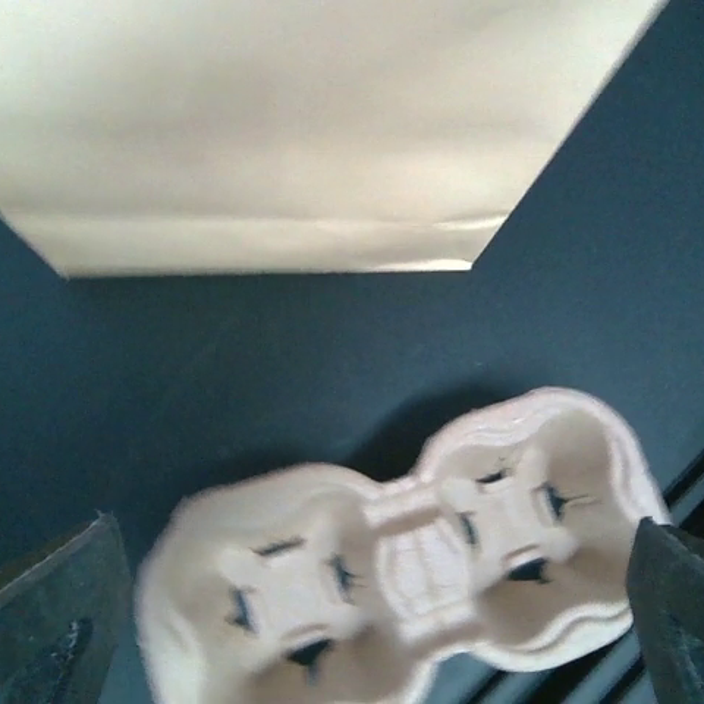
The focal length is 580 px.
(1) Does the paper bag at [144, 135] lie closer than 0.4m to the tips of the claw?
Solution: yep
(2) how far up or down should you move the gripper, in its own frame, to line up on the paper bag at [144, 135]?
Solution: 0.056m up
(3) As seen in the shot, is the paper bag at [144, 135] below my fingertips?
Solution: nope
